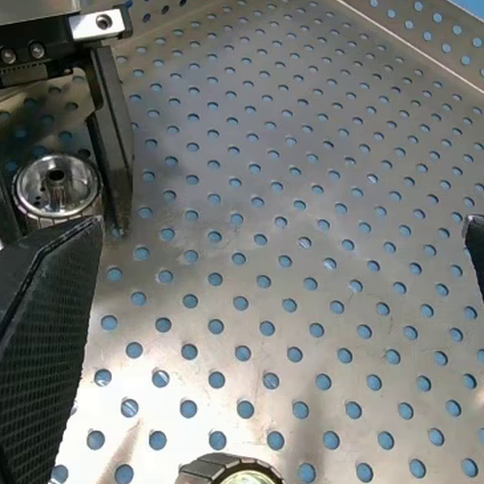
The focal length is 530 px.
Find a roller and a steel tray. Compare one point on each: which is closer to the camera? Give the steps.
Roller: pixel (56, 189), depth: about 20.7 cm
Steel tray: pixel (361, 202), depth: about 26.2 cm
Depths: 20.7 < 26.2
Answer: roller
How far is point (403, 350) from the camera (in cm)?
21.8
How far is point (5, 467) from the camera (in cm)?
6.2
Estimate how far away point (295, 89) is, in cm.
30.7
